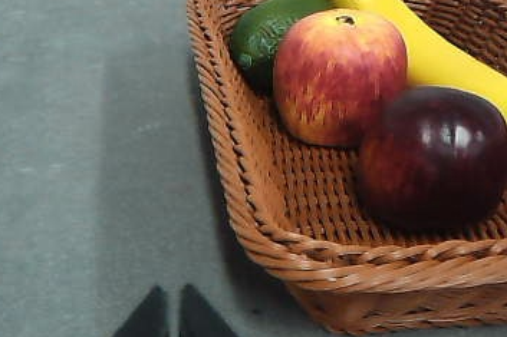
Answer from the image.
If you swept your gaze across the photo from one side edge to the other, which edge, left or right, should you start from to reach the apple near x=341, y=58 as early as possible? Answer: Right.
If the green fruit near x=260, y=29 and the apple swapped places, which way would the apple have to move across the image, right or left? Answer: Left.
